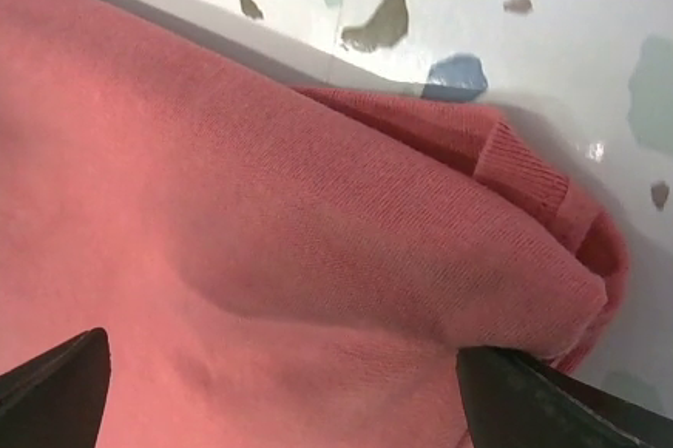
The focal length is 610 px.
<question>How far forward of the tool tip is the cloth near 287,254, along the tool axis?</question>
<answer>1.3 cm.</answer>
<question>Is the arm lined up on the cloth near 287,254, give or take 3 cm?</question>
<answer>Yes</answer>
